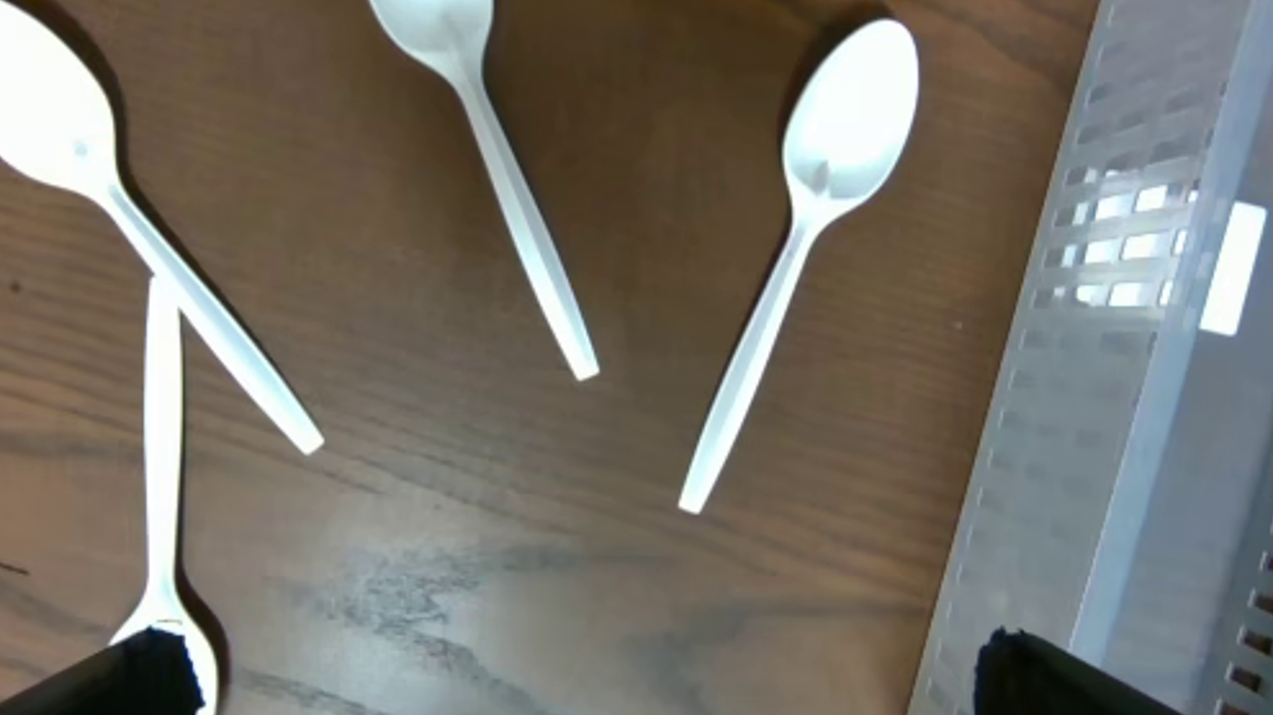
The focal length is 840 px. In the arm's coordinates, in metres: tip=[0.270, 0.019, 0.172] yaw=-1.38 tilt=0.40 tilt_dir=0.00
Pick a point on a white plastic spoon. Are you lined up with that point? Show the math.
White plastic spoon: pixel (32, 99)
Going straight down, the gripper lands at: (531, 451)
Offset right in the image ≈ -0.152 m
Offset up in the image ≈ 0.108 m
Image right, in the arm's axes = (cos(yaw), sin(yaw)) = (cos(-1.38), sin(-1.38)) = (0.190, -0.982)
Image up, in the arm's axes = (-sin(yaw), cos(yaw)) = (0.982, 0.190)
Move = offset right · image right + offset up · image up = -0.152 · (0.190, -0.982) + 0.108 · (0.982, 0.190) = (0.077, 0.170) m
Goal = tip + move = (0.270, 0.019) + (0.077, 0.170) = (0.347, 0.189) m
Distance to move = √(0.077² + 0.170²) = 0.187 m
Lined up (within 0.02 m)? 0.187 ≥ 0.02, so no
